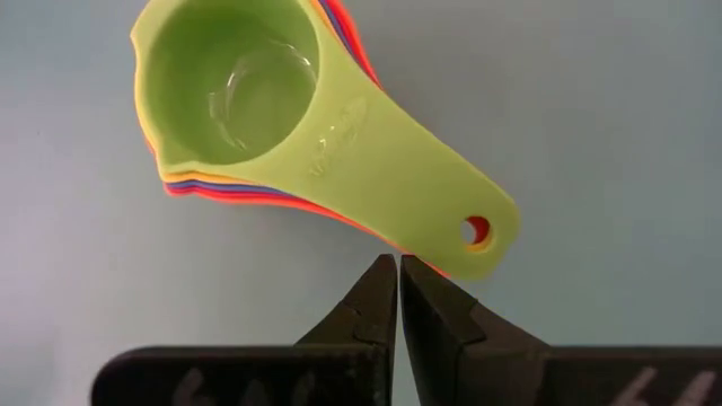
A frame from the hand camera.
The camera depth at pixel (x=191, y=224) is 186 millimeters.
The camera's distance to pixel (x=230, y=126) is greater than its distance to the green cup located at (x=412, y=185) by 40 millimeters.
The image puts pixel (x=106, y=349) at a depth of 192 millimeters.
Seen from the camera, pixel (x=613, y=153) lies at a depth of 147 millimeters.
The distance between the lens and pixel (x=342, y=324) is 65 millimeters.
